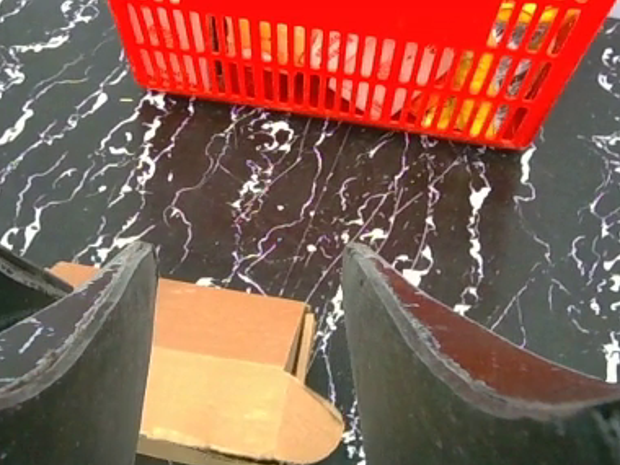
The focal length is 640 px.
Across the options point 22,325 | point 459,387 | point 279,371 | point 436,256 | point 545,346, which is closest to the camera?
point 459,387

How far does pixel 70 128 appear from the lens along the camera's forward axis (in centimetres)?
58.7

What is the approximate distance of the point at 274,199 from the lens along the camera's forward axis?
1.777ft

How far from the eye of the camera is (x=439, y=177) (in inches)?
22.41

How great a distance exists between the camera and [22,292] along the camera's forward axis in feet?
0.967

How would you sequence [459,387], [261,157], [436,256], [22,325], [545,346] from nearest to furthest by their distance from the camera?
1. [459,387]
2. [22,325]
3. [545,346]
4. [436,256]
5. [261,157]

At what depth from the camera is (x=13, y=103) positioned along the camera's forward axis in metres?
0.606

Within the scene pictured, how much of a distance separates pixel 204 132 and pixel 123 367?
0.499 meters

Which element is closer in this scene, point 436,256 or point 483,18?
point 483,18

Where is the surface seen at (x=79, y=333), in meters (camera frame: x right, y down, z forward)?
(-0.033, 0.015, 0.091)

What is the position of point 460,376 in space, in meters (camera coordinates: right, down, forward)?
(0.017, 0.017, 0.077)

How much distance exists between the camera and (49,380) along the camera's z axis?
7.3cm

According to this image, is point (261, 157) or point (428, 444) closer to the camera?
point (428, 444)

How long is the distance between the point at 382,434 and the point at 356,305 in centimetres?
2.9

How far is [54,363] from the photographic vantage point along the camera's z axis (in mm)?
80

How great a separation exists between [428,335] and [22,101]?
61.2 centimetres

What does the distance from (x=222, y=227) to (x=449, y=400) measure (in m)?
0.457

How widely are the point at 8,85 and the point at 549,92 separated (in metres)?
0.511

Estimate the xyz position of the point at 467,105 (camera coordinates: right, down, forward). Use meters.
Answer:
(0.136, -0.111, 0.561)

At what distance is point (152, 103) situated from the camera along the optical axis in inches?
24.15

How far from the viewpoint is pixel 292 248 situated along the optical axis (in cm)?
51.1

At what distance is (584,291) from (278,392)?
0.947 feet
